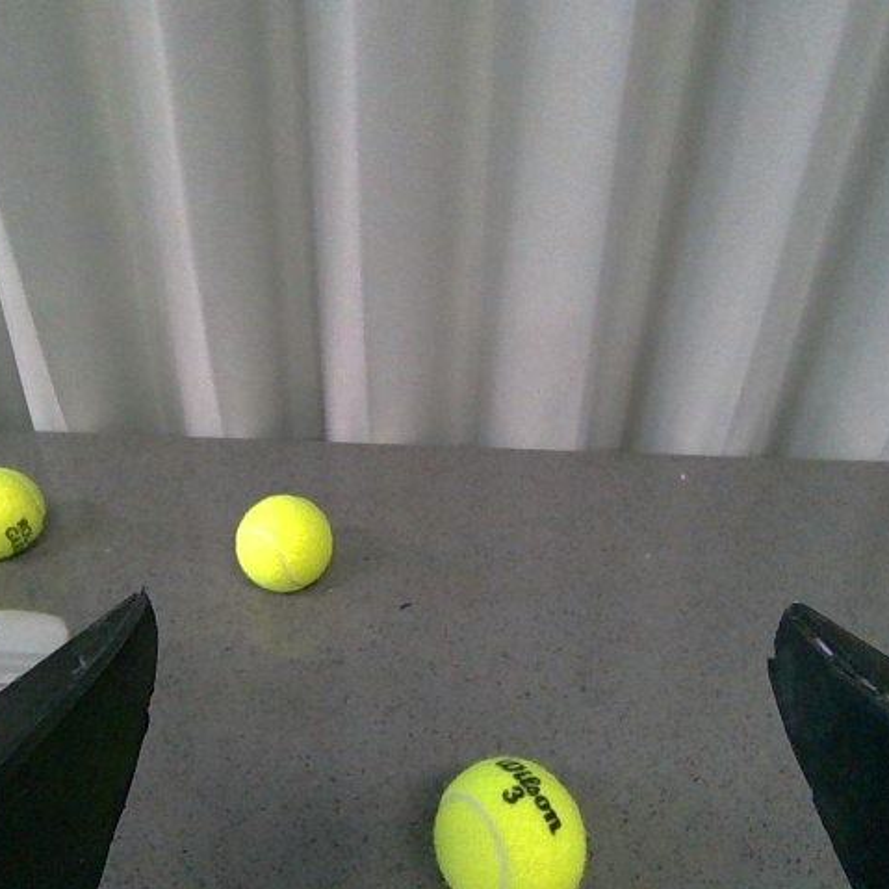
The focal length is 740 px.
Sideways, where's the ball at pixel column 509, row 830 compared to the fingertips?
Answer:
40 mm right
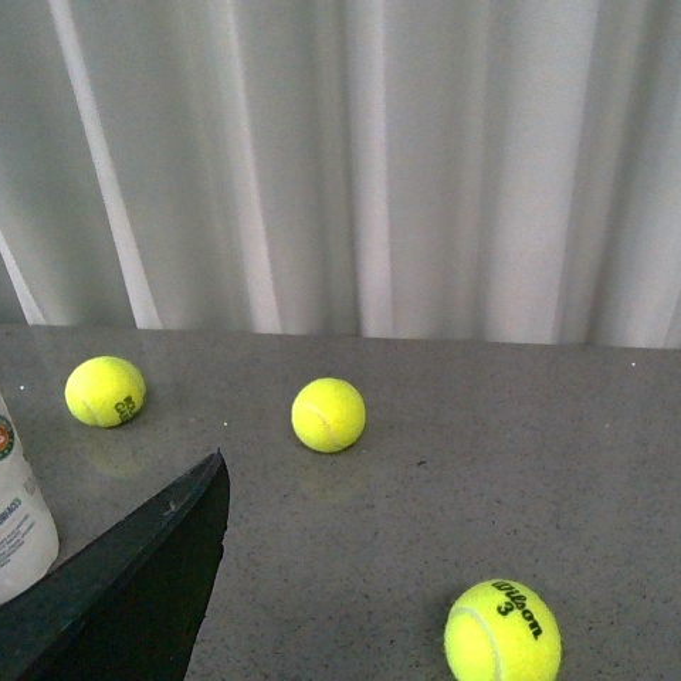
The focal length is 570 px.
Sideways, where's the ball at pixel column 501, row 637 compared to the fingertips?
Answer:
41 mm right
